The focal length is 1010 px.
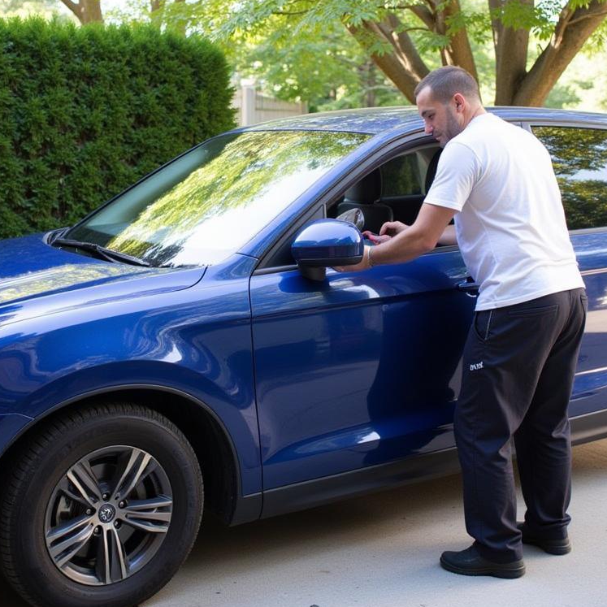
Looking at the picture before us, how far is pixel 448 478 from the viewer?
489cm

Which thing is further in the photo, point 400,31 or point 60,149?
point 400,31

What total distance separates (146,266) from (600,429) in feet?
7.16

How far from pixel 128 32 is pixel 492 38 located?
5.37m

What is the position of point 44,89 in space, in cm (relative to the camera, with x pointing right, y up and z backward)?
(-195, 161, -755)

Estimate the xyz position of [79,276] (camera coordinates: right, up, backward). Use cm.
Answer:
(-79, 9, -358)

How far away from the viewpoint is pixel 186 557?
11.7 ft

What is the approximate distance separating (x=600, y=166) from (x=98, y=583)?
2862 millimetres

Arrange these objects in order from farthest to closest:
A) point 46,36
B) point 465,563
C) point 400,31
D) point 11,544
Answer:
point 400,31, point 46,36, point 465,563, point 11,544

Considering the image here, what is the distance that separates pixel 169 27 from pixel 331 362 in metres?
7.70

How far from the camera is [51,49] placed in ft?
24.7

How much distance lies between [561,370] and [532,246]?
512mm

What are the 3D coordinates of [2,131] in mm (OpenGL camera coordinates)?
(-2195, 1257, -7344)

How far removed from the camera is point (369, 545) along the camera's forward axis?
13.4 ft

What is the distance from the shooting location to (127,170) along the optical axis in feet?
26.6

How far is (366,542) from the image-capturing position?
413cm

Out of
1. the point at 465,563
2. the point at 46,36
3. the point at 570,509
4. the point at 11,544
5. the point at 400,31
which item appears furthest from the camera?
the point at 400,31

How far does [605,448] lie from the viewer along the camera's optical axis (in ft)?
18.1

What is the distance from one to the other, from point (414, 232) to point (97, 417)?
128 cm

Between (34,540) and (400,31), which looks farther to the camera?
(400,31)

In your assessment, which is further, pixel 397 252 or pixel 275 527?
pixel 275 527

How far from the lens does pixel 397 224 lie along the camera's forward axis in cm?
388

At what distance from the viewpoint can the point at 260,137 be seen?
4532 millimetres
